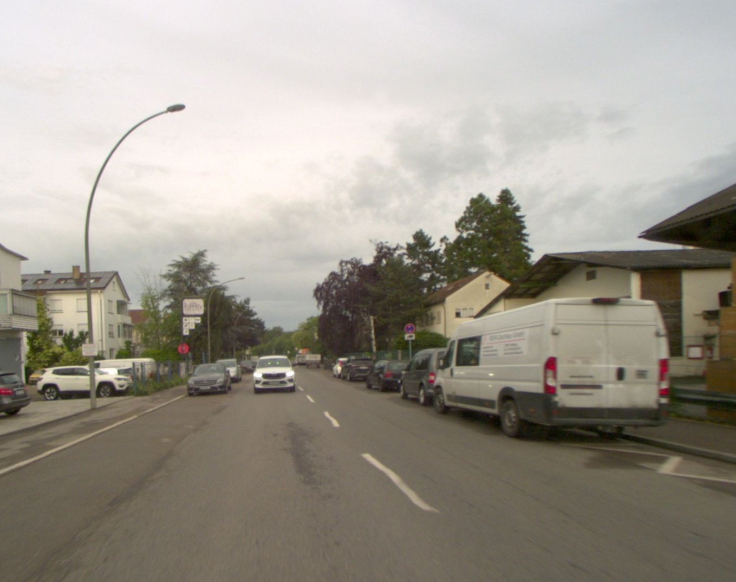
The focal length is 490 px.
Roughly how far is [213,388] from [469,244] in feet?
179

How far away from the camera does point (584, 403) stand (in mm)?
8683

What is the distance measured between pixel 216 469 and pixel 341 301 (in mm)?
56458

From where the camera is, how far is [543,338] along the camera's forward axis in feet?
29.4

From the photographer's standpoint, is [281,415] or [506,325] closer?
[506,325]

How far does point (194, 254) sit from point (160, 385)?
33.8 m

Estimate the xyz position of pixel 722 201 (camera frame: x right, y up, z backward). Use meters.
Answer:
(10.32, 2.46, -17.87)

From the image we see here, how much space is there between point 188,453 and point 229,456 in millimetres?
771

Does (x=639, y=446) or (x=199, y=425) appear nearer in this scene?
(x=639, y=446)

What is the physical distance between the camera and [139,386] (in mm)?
20521

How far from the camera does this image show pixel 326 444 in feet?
28.6

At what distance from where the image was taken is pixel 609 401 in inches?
345

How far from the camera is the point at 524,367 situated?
30.9ft

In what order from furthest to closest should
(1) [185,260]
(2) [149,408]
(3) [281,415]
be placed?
1. (1) [185,260]
2. (2) [149,408]
3. (3) [281,415]

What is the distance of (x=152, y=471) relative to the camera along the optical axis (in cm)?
679

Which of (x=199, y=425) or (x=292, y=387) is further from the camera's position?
(x=292, y=387)

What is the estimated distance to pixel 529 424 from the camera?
9.23 meters

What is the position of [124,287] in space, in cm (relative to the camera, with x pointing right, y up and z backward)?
(-3095, 68, -5831)

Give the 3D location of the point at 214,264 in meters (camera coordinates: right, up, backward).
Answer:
(-17.79, 3.02, -54.58)

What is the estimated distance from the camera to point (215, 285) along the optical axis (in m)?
54.1

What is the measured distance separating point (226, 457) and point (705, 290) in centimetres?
2371

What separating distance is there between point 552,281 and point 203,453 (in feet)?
97.0

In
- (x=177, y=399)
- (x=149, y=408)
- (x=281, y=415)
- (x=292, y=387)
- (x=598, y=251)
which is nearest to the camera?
(x=281, y=415)
